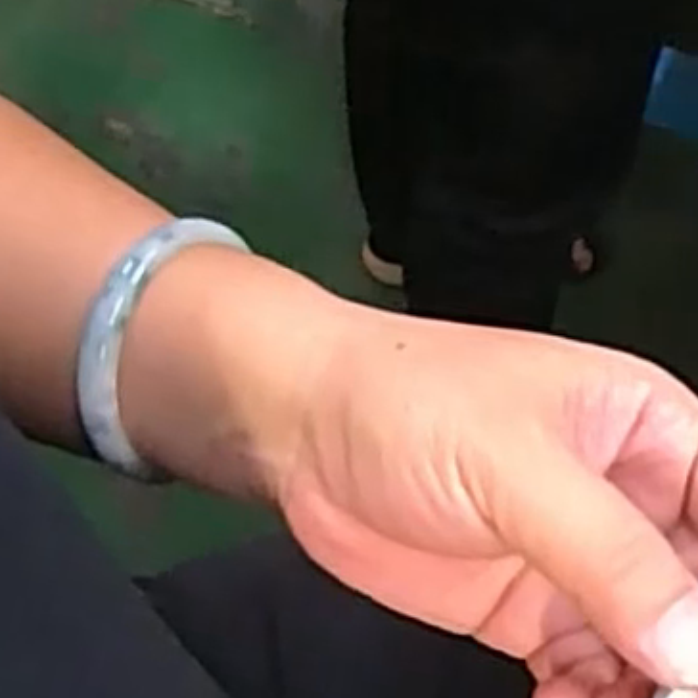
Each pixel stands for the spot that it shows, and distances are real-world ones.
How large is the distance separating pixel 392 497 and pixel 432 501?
10 millimetres

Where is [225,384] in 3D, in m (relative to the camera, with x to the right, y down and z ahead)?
(-0.029, 0.008, 0.294)

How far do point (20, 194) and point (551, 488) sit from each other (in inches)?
6.52

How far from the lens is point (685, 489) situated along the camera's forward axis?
272 millimetres

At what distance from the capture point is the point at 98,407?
12.10 inches

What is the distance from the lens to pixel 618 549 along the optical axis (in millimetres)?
241

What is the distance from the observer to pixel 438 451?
0.828ft

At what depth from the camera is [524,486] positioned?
246 millimetres

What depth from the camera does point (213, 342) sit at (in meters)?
0.29

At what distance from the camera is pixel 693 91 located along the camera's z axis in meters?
1.10

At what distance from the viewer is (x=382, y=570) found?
289mm

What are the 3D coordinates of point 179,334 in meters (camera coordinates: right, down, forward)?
(-0.040, -0.004, 0.300)

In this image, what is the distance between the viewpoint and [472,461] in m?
0.25

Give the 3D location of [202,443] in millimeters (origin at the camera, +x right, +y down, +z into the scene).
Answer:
(-35, 22, 303)
